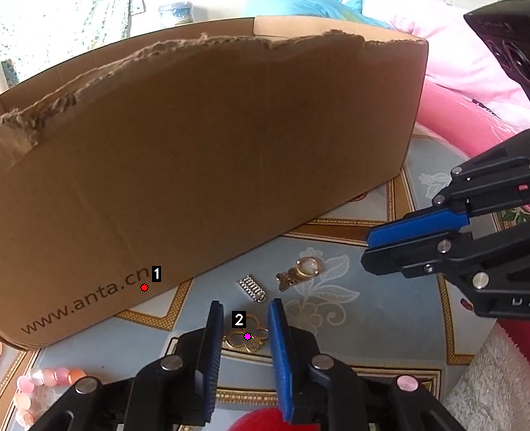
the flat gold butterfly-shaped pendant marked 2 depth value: 12 centimetres
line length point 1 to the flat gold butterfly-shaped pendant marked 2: 5 centimetres
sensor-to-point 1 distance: 12 centimetres
